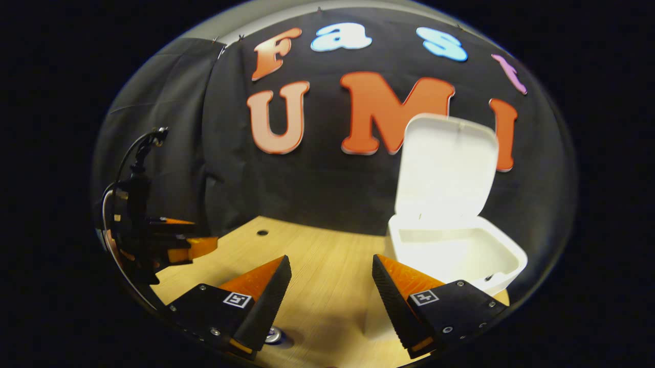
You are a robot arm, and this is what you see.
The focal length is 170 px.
Point (236, 125): more than 100 centimetres from the lens or not?
No.

What's the as-the-crow-flies distance from point (236, 125) to point (350, 282)? I need it in centimeters. Number only.
77.0

point (282, 284) vs point (350, 282), which is further away
point (350, 282)

what depth is point (371, 73) at
I need it in centimeters. Number only.
35.7

Depth of point (421, 207) from the viewer? I need it in centimeters. Number only.
24.8

Depth reading at point (445, 173)? I need it in centimeters. Number only.
21.6

